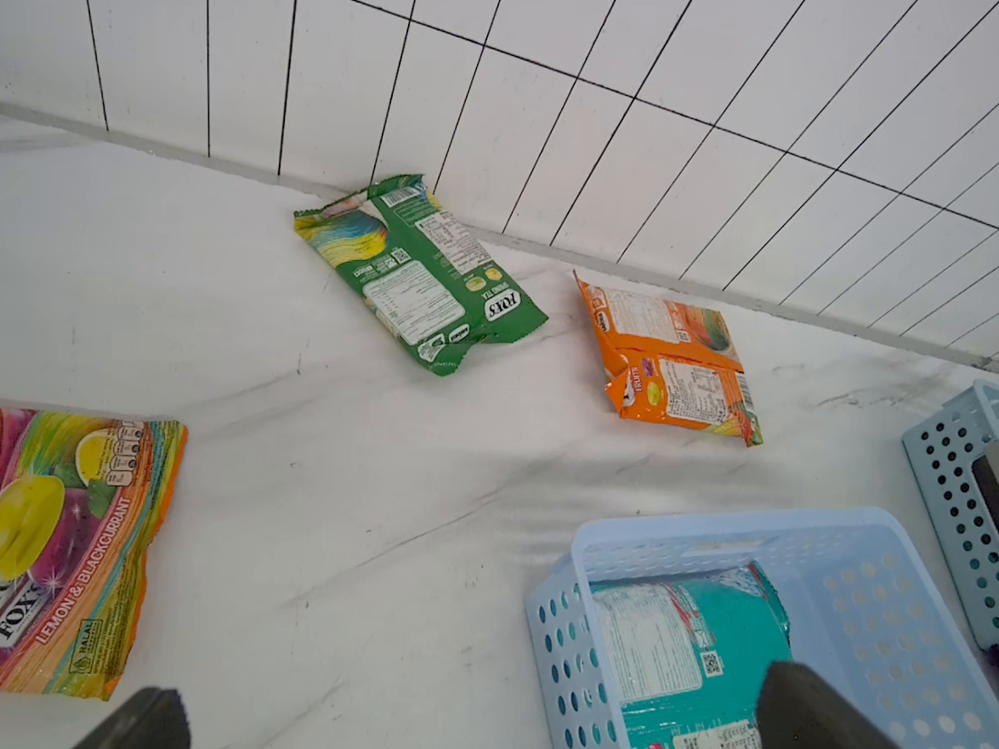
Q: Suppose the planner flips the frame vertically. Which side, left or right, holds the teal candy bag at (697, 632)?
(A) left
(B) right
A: (B) right
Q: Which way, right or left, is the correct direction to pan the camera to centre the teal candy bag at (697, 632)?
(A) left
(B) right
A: (B) right
